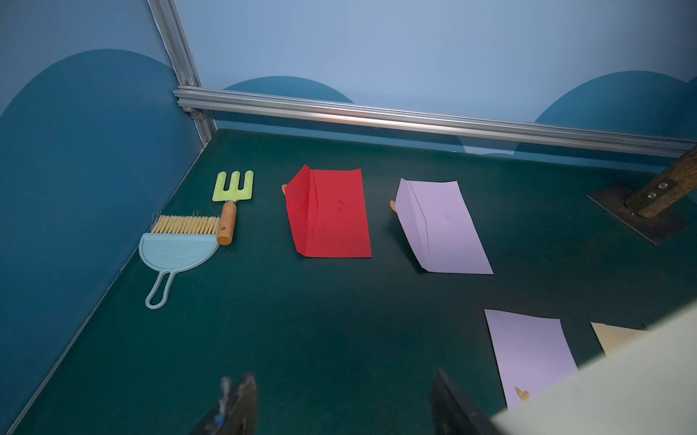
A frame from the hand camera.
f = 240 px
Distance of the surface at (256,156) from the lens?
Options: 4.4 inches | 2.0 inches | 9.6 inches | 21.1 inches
21.1 inches
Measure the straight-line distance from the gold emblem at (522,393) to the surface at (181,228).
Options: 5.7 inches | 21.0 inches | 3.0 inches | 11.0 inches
21.0 inches
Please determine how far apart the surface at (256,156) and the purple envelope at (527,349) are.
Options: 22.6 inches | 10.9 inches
22.6 inches
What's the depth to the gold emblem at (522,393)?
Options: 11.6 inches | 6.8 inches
11.6 inches
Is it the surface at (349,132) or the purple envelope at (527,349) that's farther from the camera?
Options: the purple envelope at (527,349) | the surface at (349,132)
the surface at (349,132)
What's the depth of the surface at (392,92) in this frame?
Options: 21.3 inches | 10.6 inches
21.3 inches
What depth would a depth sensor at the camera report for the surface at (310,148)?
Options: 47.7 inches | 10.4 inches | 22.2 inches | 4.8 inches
22.2 inches
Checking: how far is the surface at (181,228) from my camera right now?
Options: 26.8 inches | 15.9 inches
15.9 inches
